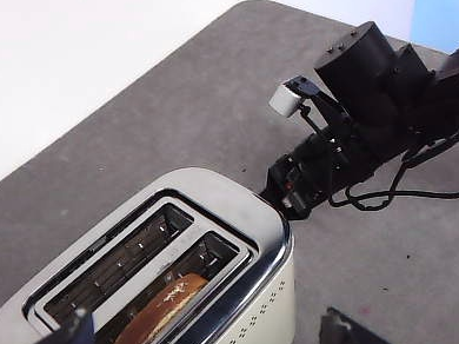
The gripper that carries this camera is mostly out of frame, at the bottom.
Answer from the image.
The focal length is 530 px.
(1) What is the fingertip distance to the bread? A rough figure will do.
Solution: about 29 cm
